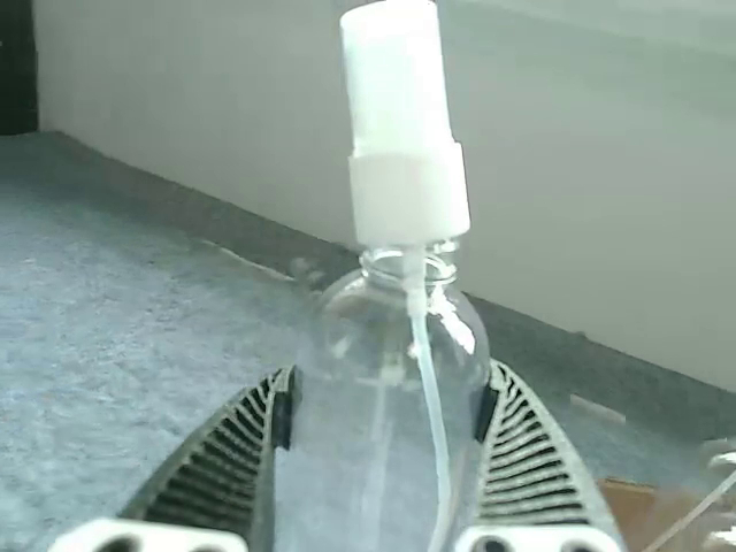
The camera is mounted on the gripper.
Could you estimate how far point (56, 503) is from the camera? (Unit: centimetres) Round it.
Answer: approx. 23 cm
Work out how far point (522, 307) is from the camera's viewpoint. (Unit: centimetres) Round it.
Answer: approx. 48 cm
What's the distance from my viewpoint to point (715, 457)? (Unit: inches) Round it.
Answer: approx. 8 in
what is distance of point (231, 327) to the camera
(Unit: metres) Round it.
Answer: approx. 0.38 m
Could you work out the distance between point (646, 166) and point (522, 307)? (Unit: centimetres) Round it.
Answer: approx. 16 cm
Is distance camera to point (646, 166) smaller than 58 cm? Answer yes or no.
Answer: yes
